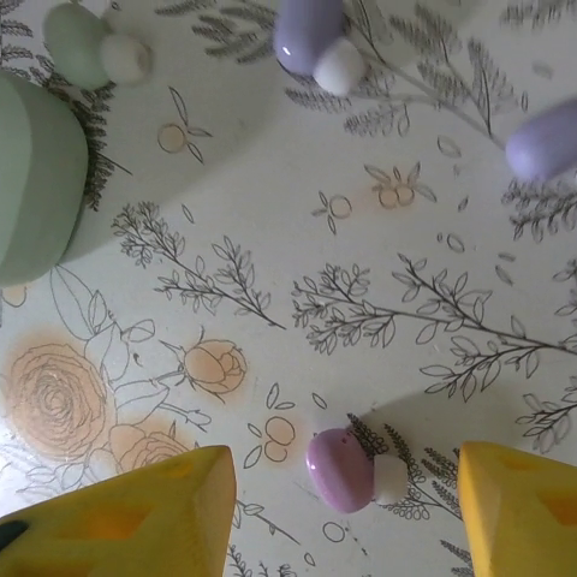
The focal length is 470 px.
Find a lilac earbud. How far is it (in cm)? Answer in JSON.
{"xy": [311, 47], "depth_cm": 10.8}
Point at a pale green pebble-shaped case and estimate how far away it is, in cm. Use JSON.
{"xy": [18, 138], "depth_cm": 11.5}
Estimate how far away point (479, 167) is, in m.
0.114
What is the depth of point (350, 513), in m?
0.118
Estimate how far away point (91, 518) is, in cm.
6.9
